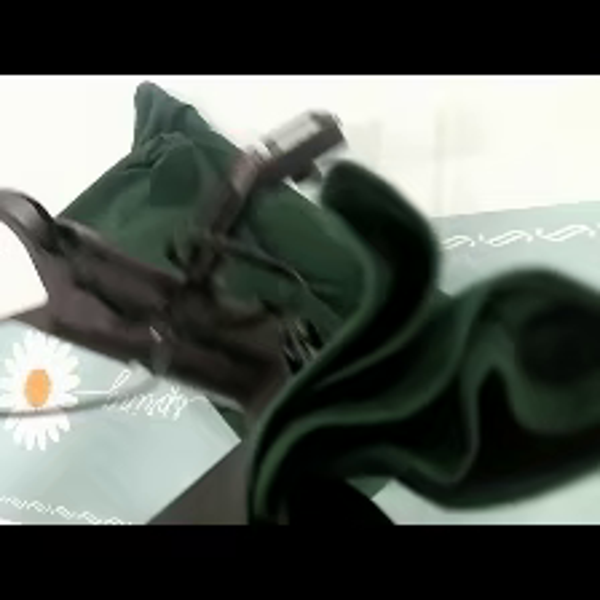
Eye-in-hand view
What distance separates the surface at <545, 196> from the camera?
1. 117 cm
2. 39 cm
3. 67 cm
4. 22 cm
2. 39 cm
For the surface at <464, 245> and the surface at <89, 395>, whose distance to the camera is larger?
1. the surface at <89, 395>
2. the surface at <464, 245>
1. the surface at <89, 395>
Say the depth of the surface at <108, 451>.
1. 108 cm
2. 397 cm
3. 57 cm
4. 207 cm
3. 57 cm
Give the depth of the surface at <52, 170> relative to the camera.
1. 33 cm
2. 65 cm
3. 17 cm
2. 65 cm
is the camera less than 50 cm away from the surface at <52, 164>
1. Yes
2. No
2. No
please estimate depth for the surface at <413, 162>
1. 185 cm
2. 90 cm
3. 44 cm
3. 44 cm
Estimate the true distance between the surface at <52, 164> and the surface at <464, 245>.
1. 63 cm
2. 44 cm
2. 44 cm
